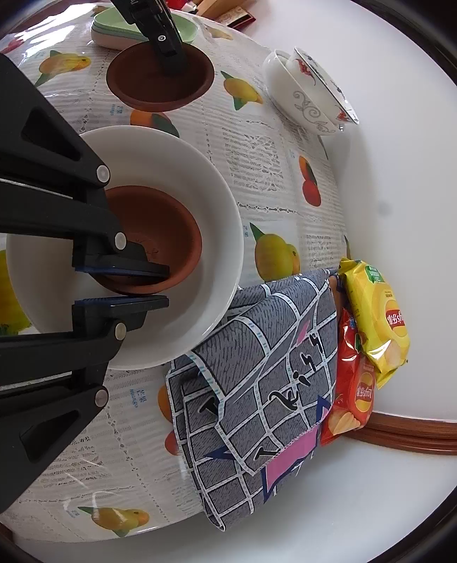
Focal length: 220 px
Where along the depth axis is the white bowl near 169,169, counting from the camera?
4.4 in

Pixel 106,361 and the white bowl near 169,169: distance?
4.2 in

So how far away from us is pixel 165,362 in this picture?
3.8 in

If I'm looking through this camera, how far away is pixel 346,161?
12.8 in

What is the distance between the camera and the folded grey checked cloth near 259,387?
6.4 in

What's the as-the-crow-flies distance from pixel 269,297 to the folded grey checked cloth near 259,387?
3.0 in

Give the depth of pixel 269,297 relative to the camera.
6.2 in

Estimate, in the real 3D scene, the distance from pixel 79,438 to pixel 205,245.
6.7 in

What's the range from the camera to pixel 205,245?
5.1 in

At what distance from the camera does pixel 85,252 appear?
2.6 in

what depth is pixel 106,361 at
2.7 in

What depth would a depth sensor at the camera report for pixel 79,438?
4.3 in

